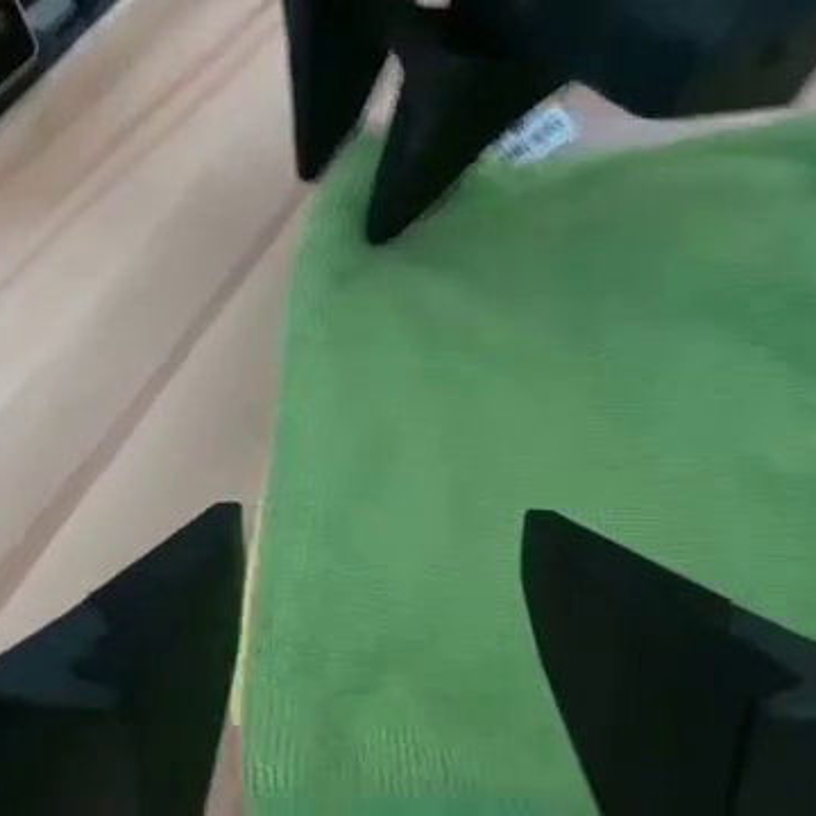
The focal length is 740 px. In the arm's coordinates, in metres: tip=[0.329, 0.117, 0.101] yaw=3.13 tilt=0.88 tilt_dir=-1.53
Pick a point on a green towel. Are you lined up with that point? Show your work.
Green towel: at (613, 388)
Spot straight below the gripper: (382, 663)
Gap right in the image ≈ 0.073 m
Gap up in the image ≈ 0.079 m
Image right, in the arm's axes = (cos(yaw), sin(yaw)) = (cos(3.13), sin(3.13)) = (-1.000, 0.012)
Image up, in the arm's axes = (-sin(yaw), cos(yaw)) = (-0.012, -1.000)
Move = gap right * image right + gap up * image up = 0.073 * (-1.000, 0.012) + 0.079 * (-0.012, -1.000) = (-0.074, -0.078) m
Target = tip + move = (0.329, 0.117) + (-0.074, -0.078) = (0.255, 0.039) m
Distance to move = sqrt((-0.074)^2 + (-0.078)^2) = 0.108 m
Lined up (within 0.02 m)? 0.108 >= 0.02, so no
